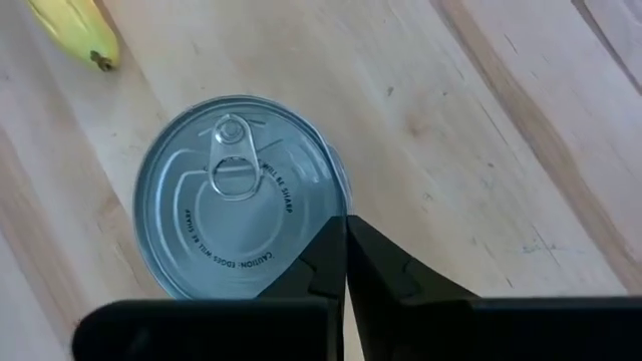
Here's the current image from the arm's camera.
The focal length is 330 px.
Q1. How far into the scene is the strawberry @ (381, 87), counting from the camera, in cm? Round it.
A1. I don't see any strawberry in this image.

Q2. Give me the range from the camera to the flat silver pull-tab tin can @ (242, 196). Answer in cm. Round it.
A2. about 13 centimeters

